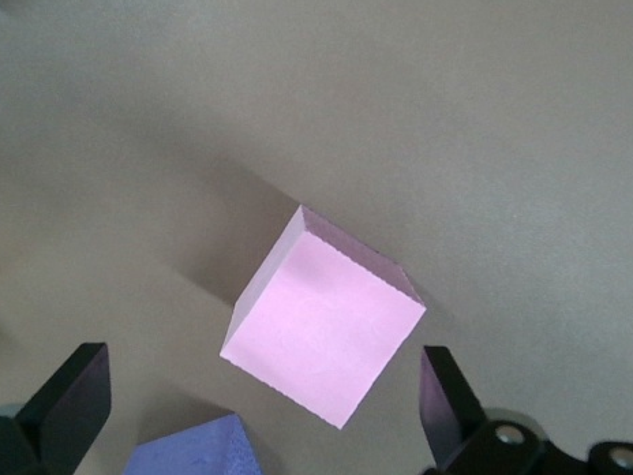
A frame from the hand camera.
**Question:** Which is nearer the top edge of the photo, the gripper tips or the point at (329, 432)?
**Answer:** the gripper tips

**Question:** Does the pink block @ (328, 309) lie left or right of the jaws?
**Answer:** right

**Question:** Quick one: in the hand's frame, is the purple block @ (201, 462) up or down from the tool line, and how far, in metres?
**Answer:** down by 0.081

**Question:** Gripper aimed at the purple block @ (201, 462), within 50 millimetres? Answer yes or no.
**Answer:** no

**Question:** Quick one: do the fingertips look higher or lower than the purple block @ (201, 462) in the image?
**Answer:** higher

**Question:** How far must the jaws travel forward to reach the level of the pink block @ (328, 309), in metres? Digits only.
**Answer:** 0.048

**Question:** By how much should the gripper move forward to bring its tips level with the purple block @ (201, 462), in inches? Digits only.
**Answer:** 3.1

